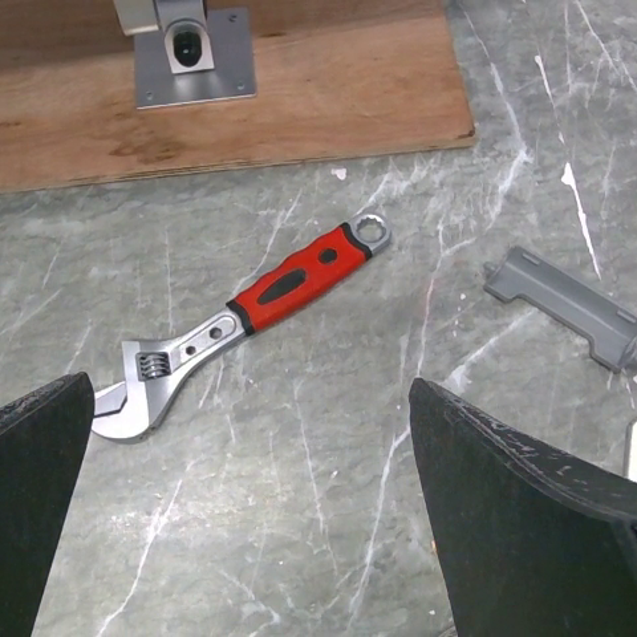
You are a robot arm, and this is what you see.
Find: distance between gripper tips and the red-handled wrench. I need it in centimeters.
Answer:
25.5 cm
